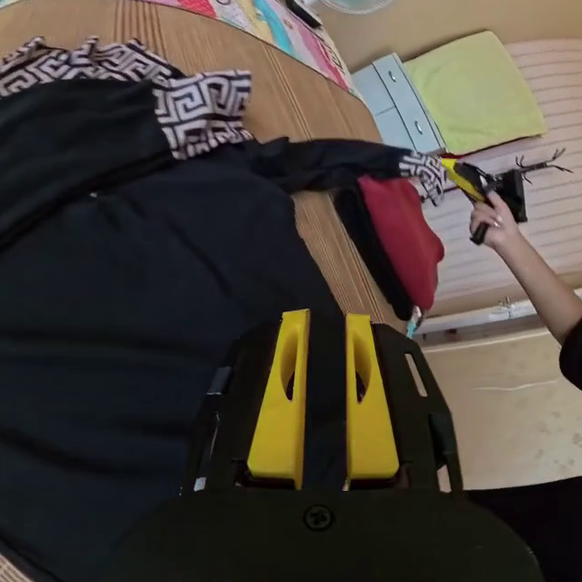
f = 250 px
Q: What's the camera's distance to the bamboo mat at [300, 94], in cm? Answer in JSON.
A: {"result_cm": 47.8}
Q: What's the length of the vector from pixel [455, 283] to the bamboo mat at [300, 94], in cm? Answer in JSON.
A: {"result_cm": 225.1}
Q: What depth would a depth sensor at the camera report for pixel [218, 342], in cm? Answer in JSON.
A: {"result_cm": 20.7}
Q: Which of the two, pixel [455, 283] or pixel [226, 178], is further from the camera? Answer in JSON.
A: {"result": "pixel [455, 283]"}
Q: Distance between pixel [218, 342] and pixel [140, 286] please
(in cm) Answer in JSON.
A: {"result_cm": 7.7}
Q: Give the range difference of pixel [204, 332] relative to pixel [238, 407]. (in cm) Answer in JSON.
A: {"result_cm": 12.4}
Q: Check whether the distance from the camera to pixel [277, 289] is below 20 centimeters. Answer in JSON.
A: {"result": false}
